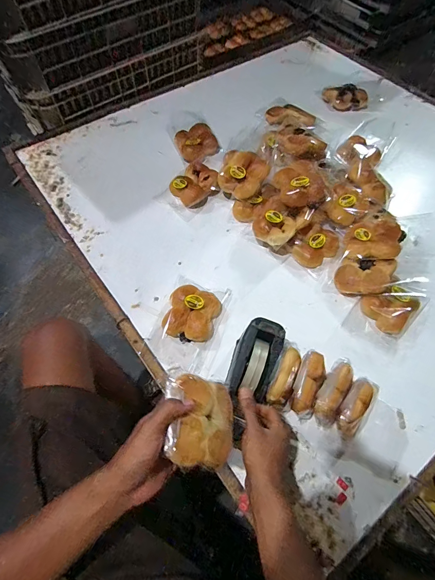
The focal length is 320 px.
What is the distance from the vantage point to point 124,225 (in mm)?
805

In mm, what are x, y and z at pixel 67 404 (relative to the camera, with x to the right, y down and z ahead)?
(-210, 160, 448)

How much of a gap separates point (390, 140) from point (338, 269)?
0.479m

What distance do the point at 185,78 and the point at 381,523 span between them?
1286mm

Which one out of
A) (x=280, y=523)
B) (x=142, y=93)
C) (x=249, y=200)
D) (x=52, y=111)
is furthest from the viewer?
(x=142, y=93)

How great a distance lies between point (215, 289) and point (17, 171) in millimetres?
636

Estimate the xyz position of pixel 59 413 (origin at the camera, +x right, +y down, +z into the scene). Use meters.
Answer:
(-0.216, 0.168, 0.438)

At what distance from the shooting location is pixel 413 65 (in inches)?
59.27

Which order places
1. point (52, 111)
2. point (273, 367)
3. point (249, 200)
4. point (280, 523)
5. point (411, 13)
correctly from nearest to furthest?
point (280, 523), point (273, 367), point (249, 200), point (52, 111), point (411, 13)

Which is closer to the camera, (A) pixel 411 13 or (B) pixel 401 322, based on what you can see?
(B) pixel 401 322

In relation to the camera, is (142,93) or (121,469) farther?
(142,93)

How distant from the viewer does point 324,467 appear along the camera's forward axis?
570 millimetres

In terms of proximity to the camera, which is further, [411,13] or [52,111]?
[411,13]

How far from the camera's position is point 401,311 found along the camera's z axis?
65.7 cm

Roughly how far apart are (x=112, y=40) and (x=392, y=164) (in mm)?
849

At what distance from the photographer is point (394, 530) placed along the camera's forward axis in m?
0.766

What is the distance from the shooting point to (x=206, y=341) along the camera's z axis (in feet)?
2.188

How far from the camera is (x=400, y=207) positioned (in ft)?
2.734

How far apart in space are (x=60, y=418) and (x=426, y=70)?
6.447 ft

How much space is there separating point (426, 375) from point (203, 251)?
532 mm

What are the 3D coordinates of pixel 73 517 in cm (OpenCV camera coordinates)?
(-14.9, 23.5, 33.1)

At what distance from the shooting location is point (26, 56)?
78.9 centimetres

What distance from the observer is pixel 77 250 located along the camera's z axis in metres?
0.739
